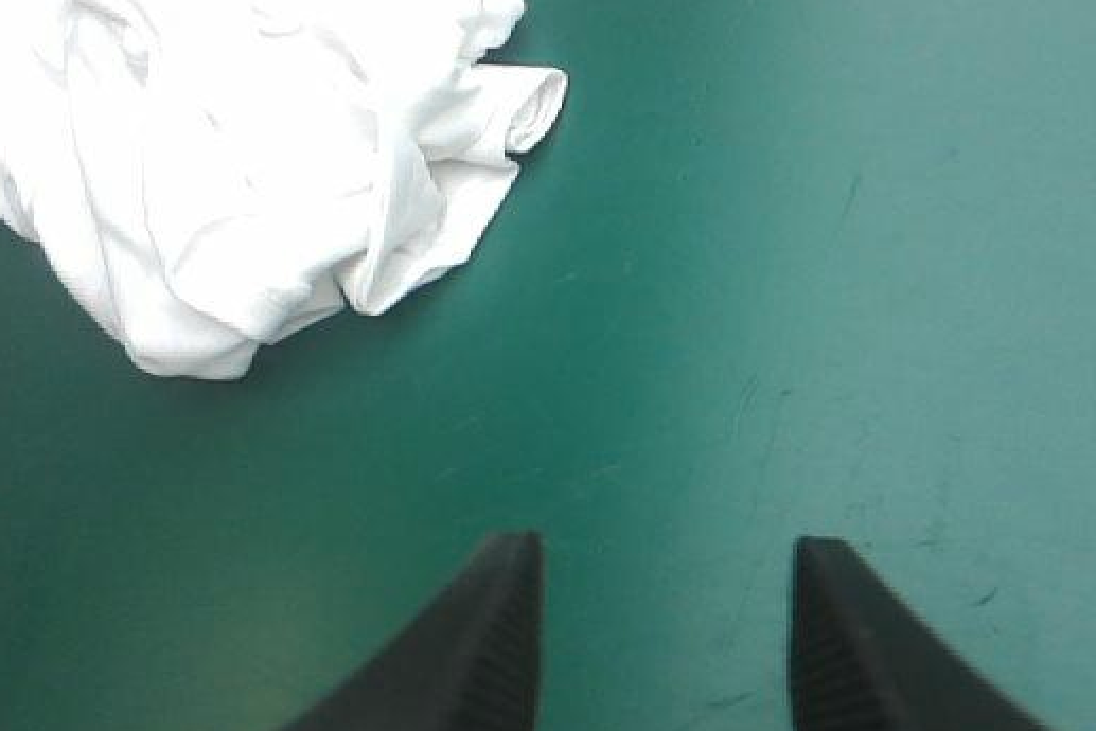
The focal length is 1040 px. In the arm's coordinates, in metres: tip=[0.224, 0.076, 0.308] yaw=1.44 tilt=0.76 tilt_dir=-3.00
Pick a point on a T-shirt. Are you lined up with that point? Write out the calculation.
T-shirt: pixel (255, 109)
Going straight down, the gripper lands at: (827, 691)
Offset right in the image ≈ -0.192 m
Offset up in the image ≈ 0.197 m
Image right, in the arm's axes = (cos(yaw), sin(yaw)) = (cos(1.44), sin(1.44)) = (0.130, 0.991)
Image up, in the arm's axes = (-sin(yaw), cos(yaw)) = (-0.991, 0.130)
Move = offset right * image right + offset up * image up = -0.192 * (0.130, 0.991) + 0.197 * (-0.991, 0.130) = (-0.220, -0.165) m
New position = tip + move = (0.224, 0.076) + (-0.220, -0.165) = (0.004, -0.089) m
Length of the move = sqrt((-0.220)^2 + (-0.165)^2) = 0.275 m
Lined up (within 0.02 m)? 0.275 >= 0.02, so no
